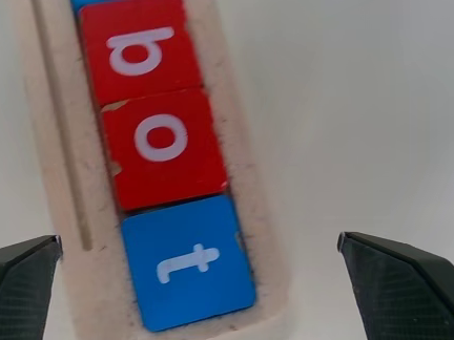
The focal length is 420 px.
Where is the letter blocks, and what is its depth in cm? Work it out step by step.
Pixel: (164, 151)
Endpoints: (153, 96), (174, 202)
Size in the image = √((174 - 153)² + (202 - 96)²) = 108 px
Real size ≈ 3.2 cm
Depth = focal length · real size / size in the image = 420 · 3.2 / 108 = 12.4 cm
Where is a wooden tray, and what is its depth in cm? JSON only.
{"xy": [57, 171], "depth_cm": 12.4}
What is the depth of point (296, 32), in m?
0.148
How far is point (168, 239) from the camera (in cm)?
11.4
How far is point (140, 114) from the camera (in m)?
0.120
